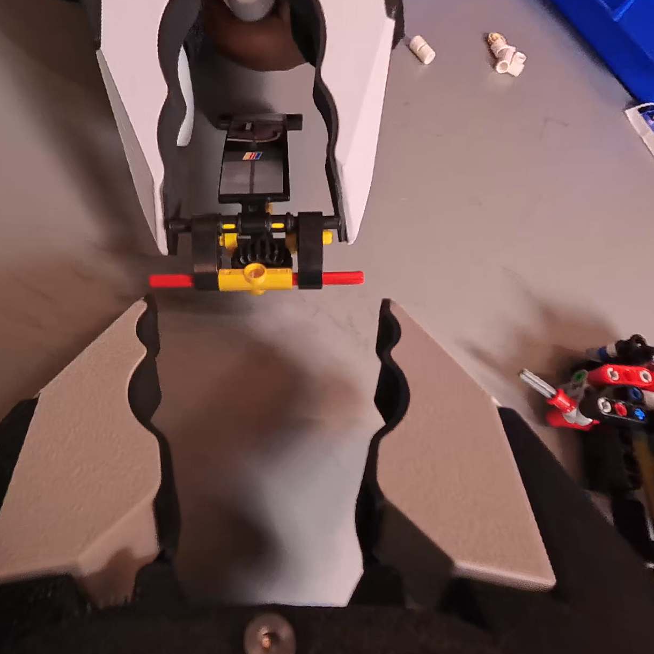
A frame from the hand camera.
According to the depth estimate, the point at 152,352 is 0.098 metres from the camera.
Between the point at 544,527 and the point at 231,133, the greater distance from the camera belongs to the point at 231,133.
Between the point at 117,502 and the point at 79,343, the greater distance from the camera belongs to the point at 79,343.
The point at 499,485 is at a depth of 0.076 metres.
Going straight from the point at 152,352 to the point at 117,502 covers 0.041 metres.
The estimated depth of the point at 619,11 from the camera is 0.318 metres.
